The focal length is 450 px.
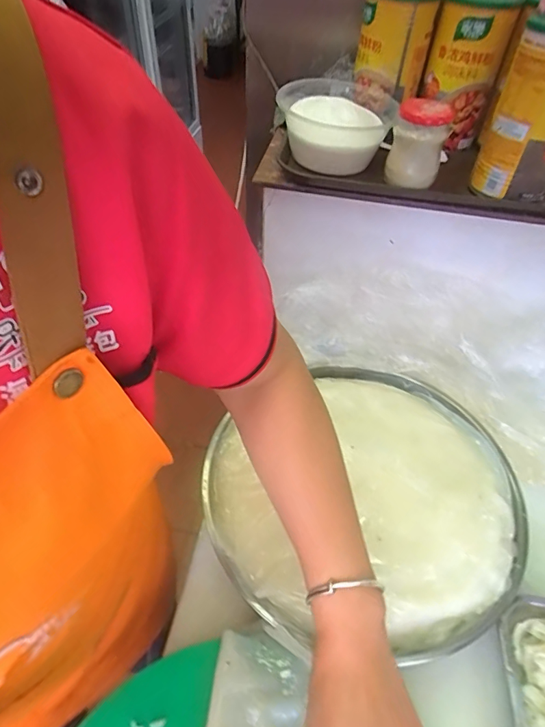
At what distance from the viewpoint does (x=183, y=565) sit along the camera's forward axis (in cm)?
63.9

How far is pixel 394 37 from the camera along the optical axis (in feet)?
1.944

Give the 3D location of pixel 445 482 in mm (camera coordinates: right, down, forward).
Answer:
(228, 157, 594)

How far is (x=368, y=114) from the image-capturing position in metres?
0.604

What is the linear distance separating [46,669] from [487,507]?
510 mm

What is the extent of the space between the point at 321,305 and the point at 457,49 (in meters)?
0.374

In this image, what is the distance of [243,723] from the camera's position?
1.416 feet

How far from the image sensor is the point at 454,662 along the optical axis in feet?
1.637

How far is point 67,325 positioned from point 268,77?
0.679 meters

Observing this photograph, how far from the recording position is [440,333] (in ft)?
2.323

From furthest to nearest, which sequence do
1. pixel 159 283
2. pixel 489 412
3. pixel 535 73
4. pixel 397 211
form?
pixel 489 412, pixel 397 211, pixel 535 73, pixel 159 283

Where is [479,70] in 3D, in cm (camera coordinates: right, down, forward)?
(27.2, -38.5, 59.0)

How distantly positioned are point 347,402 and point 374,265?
21.2 cm

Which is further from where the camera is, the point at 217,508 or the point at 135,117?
the point at 217,508

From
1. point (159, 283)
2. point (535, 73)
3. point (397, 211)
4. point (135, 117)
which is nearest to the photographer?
point (135, 117)

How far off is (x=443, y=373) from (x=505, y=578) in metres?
0.293

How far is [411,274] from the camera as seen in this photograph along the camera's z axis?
0.675 m

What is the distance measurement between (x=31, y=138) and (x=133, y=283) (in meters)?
0.071

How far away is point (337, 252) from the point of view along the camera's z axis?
26.61 inches

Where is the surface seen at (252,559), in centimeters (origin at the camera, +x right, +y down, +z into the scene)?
(-2.4, 23.2, 53.2)

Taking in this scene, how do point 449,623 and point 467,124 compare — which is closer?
point 449,623

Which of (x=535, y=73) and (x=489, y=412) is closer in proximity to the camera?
(x=535, y=73)

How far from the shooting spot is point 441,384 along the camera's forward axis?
70.3 cm
